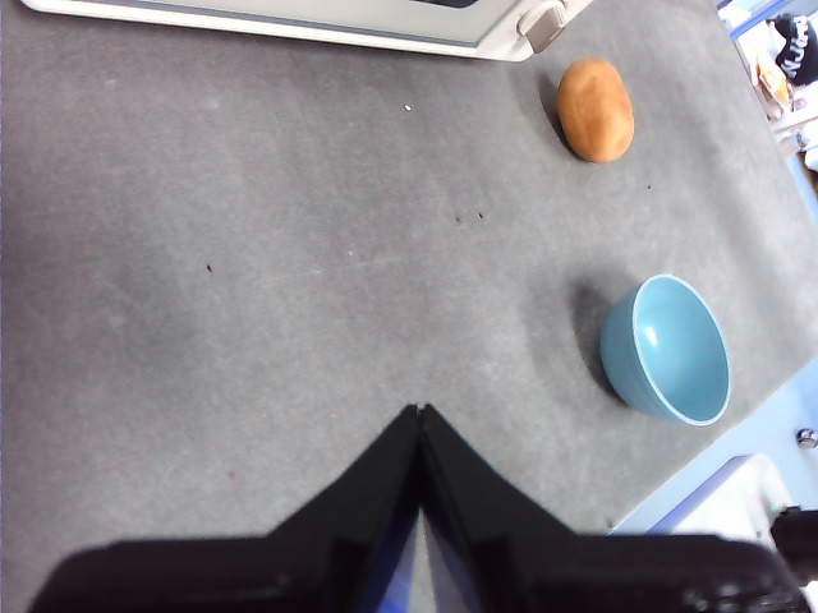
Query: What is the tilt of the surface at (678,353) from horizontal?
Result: ~61°.
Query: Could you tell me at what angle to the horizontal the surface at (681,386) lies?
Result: ~65°.
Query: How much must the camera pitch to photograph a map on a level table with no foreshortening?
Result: ~37°.
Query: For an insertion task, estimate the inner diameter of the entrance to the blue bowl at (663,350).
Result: ~110 mm.
